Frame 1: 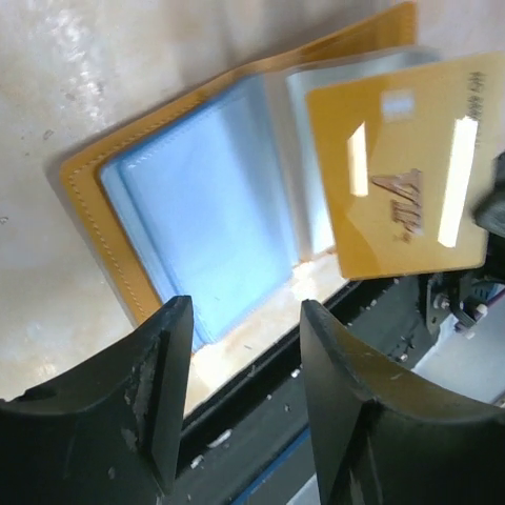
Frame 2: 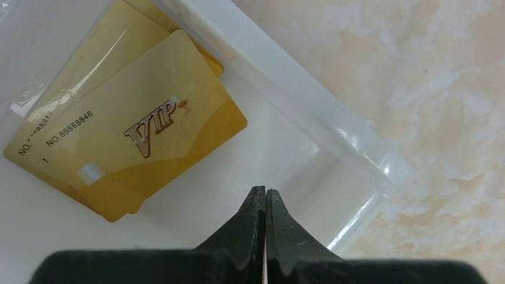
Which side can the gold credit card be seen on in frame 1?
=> right
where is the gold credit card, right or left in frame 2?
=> left
